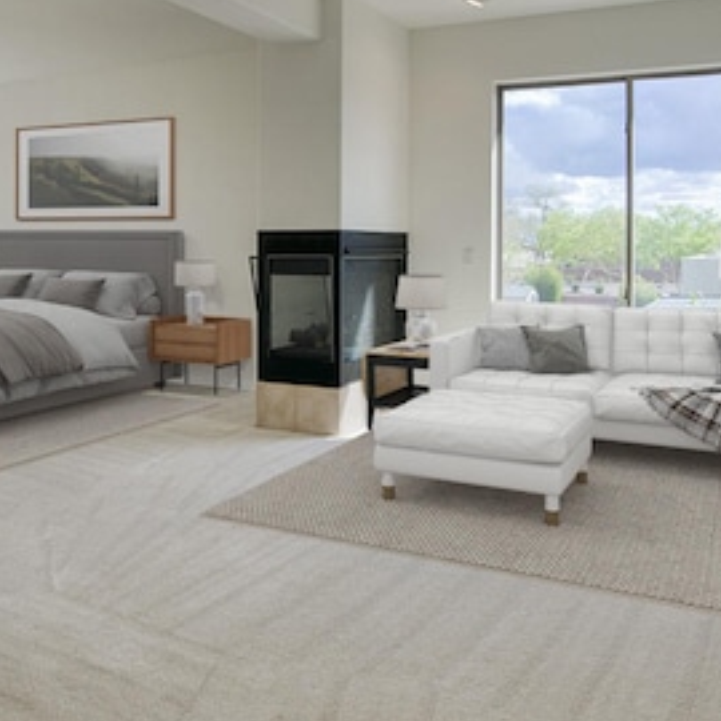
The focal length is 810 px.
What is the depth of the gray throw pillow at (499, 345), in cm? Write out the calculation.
Opposite edges: (477, 348), (527, 348)
Physical span ≈ 31.3 cm
Span in the image = 527 − 477 = 50 px
Depth = focal length × physical span ÷ span in the image = 810 × 31.3 ÷ 50 = 507.1 cm
